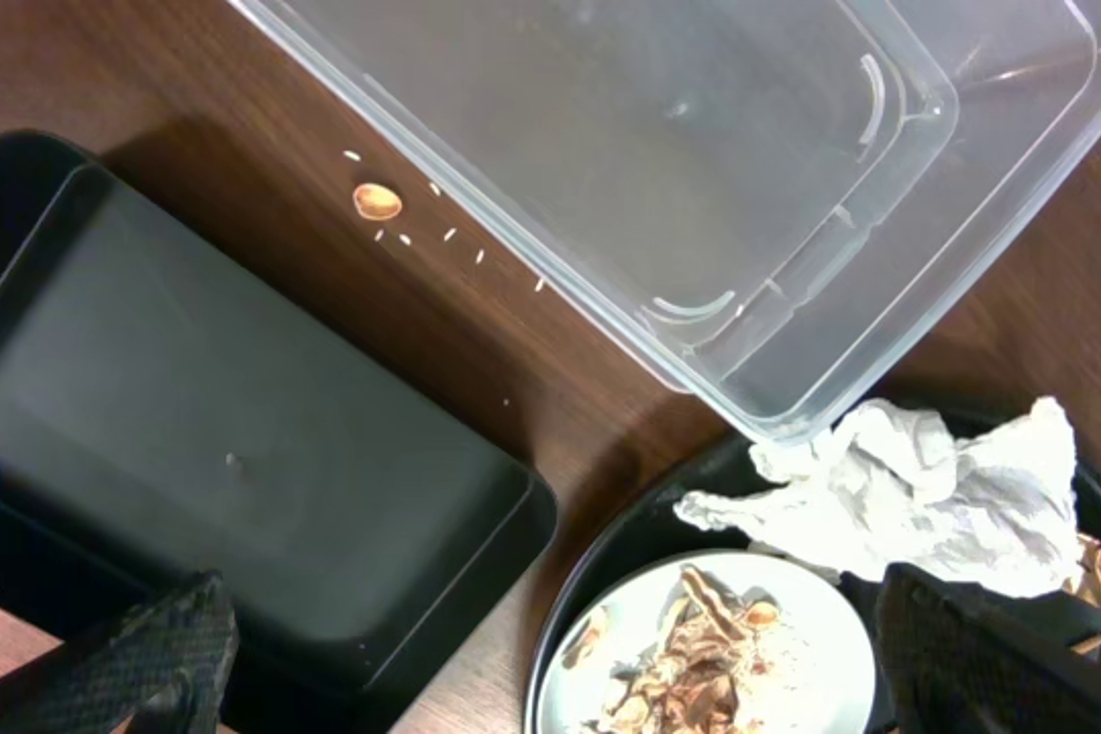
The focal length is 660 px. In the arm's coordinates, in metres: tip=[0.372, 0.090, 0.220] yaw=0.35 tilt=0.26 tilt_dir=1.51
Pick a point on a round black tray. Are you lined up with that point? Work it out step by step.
Round black tray: at (647, 537)
Going straight down, the gripper lands at: (509, 337)
Error right in the image ≈ 0.071 m
Error up in the image ≈ -0.106 m
Image right, in the arm's axes = (cos(yaw), sin(yaw)) = (cos(0.35), sin(0.35)) = (0.939, 0.343)
Image up, in the arm's axes = (-sin(yaw), cos(yaw)) = (-0.343, 0.939)
Move = error right × image right + error up × image up = 0.071 × (0.939, 0.343) + (-0.106) × (-0.343, 0.939) = (0.103, -0.075) m
Goal = tip + move = (0.372, 0.090) + (0.103, -0.075) = (0.475, 0.015) m
Distance to move = √(0.103² + (-0.075)²) = 0.127 m
Lined up (within 0.02 m)? 0.127 ≥ 0.02, so no
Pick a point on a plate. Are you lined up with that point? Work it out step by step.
Plate: at (824, 643)
Going straight down, the gripper lands at: (509, 337)
Error right in the image ≈ 0.172 m
Error up in the image ≈ -0.171 m
Image right, in the arm's axes = (cos(yaw), sin(yaw)) = (cos(0.35), sin(0.35)) = (0.939, 0.343)
Image up, in the arm's axes = (-sin(yaw), cos(yaw)) = (-0.343, 0.939)
Move = error right × image right + error up × image up = 0.172 × (0.939, 0.343) + (-0.171) × (-0.343, 0.939) = (0.220, -0.102) m
Goal = tip + move = (0.372, 0.090) + (0.220, -0.102) = (0.592, -0.012) m
Distance to move = √(0.220² + (-0.102)²) = 0.242 m
Lined up (within 0.02 m)? 0.242 ≥ 0.02, so no
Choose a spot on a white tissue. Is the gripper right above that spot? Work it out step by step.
White tissue: at (910, 496)
Going straight down, the gripper lands at: (509, 337)
Error right in the image ≈ 0.192 m
Error up in the image ≈ -0.073 m
Image right, in the arm's axes = (cos(yaw), sin(yaw)) = (cos(0.35), sin(0.35)) = (0.939, 0.343)
Image up, in the arm's axes = (-sin(yaw), cos(yaw)) = (-0.343, 0.939)
Move = error right × image right + error up × image up = 0.192 × (0.939, 0.343) + (-0.073) × (-0.343, 0.939) = (0.205, -0.003) m
Goal = tip + move = (0.372, 0.090) + (0.205, -0.003) = (0.577, 0.087) m
Distance to move = √(0.205² + (-0.003)²) = 0.205 m
Lined up (within 0.02 m)? 0.205 ≥ 0.02, so no
